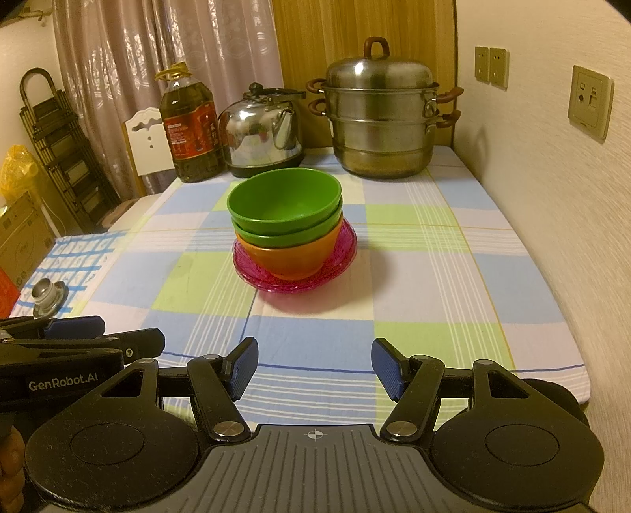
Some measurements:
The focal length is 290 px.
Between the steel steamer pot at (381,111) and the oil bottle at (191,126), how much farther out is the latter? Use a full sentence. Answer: Subtracting the depth of the steel steamer pot at (381,111) from that of the oil bottle at (191,126) gives 13.1 cm.
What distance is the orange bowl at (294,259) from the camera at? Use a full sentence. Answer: The orange bowl at (294,259) is at a depth of 36.3 cm.
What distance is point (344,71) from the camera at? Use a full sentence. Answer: From the viewpoint of this photo, point (344,71) is 52.7 cm away.
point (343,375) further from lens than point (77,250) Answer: no
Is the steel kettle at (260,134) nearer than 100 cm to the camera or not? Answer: yes
